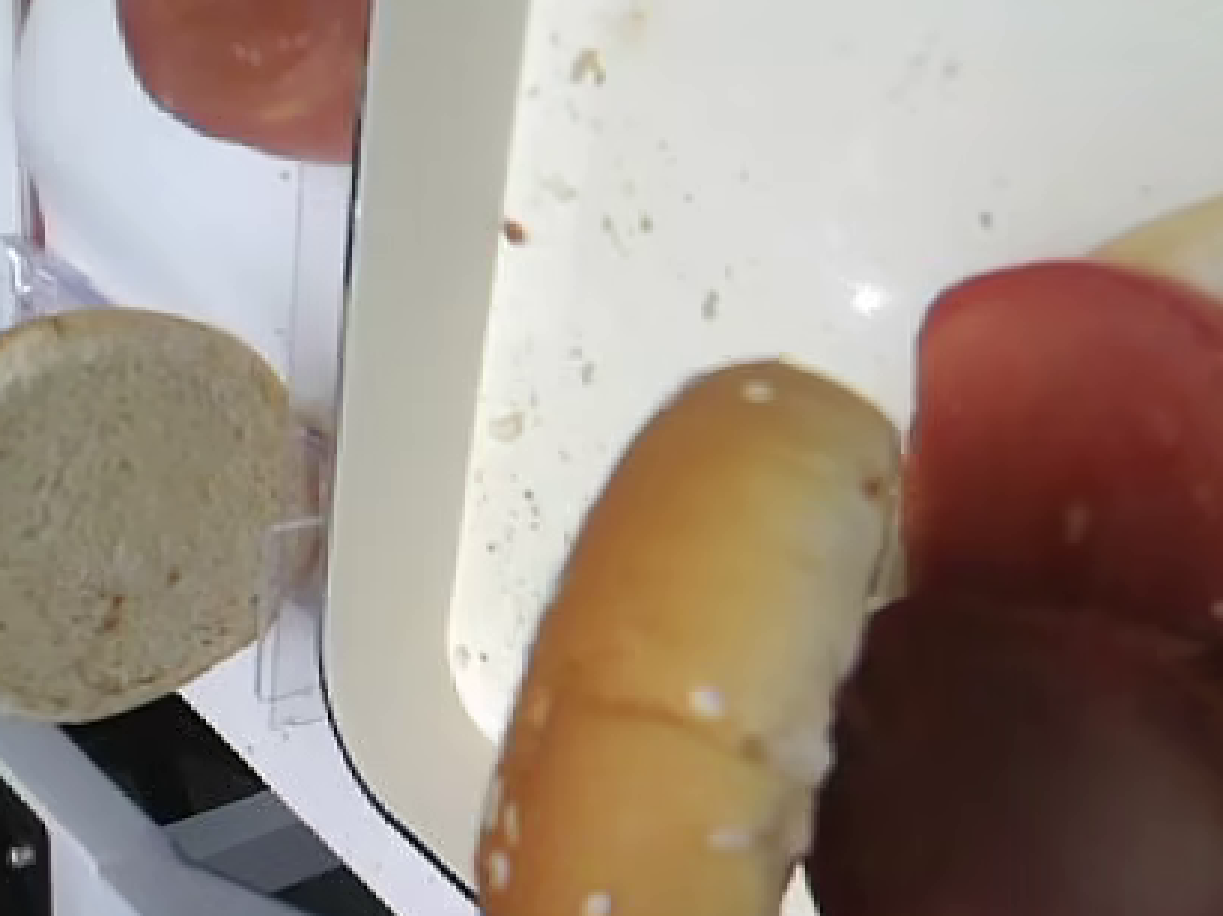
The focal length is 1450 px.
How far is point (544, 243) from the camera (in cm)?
23.9
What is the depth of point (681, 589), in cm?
10.1
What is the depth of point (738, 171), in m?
0.206
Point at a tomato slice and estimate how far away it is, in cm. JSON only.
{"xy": [1120, 455], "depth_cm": 14.9}
